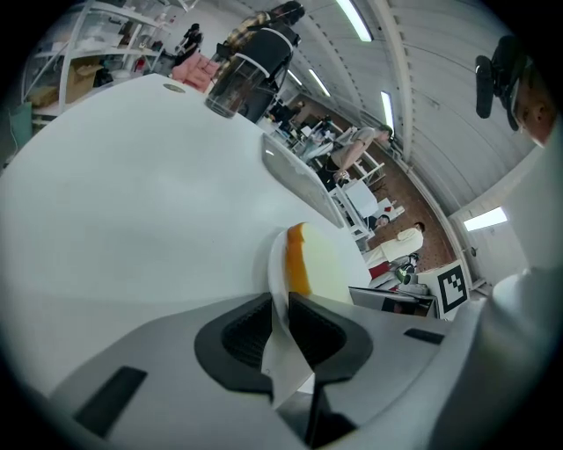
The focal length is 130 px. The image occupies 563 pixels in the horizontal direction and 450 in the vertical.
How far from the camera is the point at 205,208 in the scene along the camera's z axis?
0.116m

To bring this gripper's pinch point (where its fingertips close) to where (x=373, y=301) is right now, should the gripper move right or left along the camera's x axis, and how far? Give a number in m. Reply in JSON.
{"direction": "right", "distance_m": 0.119}

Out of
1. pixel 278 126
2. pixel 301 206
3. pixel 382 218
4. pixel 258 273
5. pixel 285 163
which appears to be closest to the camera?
pixel 258 273

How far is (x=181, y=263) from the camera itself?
79mm

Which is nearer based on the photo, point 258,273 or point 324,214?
point 258,273

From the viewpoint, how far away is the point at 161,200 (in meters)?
0.087

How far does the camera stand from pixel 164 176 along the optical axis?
0.097 metres

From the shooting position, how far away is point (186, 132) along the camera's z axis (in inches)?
5.70

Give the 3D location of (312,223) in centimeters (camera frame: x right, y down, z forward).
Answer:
(6.9, -0.3, 27.9)

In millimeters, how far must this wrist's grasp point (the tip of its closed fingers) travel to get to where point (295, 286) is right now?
8

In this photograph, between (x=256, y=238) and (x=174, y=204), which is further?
(x=256, y=238)

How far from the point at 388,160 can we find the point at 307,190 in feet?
14.768

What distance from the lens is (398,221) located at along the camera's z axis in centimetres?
275.2

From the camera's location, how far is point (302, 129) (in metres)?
2.549

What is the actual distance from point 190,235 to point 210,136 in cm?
18.2

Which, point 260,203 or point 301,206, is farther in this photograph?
point 301,206

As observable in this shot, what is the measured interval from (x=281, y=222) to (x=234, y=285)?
0.385ft

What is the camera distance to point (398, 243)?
1753 millimetres

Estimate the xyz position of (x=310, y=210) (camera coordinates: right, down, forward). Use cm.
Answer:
(7.1, -3.5, 31.2)

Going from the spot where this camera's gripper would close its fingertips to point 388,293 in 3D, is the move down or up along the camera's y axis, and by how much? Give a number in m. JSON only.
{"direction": "down", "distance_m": 0.045}

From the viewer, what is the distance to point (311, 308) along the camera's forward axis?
0.078 meters

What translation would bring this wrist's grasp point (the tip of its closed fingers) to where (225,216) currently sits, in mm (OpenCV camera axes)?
(-64, -62, 20)

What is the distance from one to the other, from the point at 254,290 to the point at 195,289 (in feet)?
0.164

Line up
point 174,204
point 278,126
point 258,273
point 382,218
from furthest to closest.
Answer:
point 278,126 → point 382,218 → point 258,273 → point 174,204

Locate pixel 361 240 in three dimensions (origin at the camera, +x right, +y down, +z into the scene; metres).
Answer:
(1.685, 0.313, 2.497)

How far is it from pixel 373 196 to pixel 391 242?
1156mm

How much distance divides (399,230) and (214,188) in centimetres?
406.2
